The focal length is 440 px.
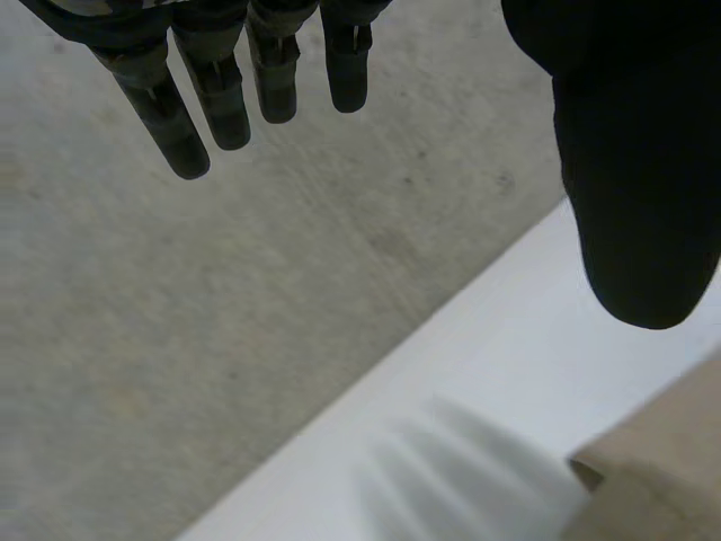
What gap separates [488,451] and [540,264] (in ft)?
0.833

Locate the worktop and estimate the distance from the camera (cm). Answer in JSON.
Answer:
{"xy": [496, 373], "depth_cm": 33.5}

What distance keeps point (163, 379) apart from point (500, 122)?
0.524 m

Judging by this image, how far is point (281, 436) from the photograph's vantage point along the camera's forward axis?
50.2cm

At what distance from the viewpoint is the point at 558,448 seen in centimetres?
23.3

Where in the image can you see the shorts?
(665, 475)

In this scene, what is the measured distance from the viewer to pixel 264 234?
0.508 metres

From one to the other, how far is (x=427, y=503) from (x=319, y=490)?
4.96 inches

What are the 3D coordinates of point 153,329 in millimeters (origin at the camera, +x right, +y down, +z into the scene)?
(-224, 60, 475)

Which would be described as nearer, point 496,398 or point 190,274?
point 496,398

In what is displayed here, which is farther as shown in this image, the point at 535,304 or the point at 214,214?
the point at 214,214

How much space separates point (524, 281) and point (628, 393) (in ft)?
0.733

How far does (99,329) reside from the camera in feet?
1.516

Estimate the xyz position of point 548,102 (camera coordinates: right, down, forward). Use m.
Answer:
(0.260, -0.240, 0.613)

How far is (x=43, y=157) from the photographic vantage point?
0.455 meters

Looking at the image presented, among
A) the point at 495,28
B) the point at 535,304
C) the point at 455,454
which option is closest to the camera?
the point at 455,454

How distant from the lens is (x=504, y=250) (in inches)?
22.88

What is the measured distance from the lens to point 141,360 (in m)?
0.471

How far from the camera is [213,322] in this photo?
491mm
